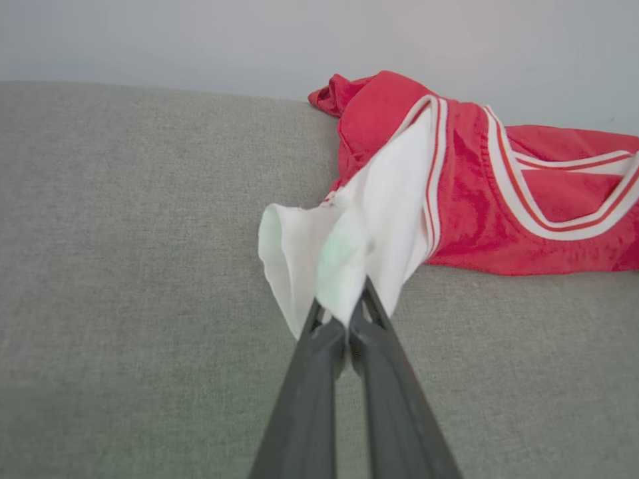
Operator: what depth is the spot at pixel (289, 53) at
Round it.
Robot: I'd say 15 inches.
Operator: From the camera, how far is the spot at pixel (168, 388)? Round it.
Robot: Roughly 7 inches from the viewpoint.
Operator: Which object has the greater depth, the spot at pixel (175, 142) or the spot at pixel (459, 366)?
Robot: The spot at pixel (175, 142), I'd say.
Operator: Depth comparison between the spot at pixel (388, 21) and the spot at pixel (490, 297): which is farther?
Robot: It's the spot at pixel (388, 21).
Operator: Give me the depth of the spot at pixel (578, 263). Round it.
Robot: Its depth is about 9 inches.
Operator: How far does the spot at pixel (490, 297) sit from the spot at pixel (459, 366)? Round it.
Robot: It comes to 2 inches.
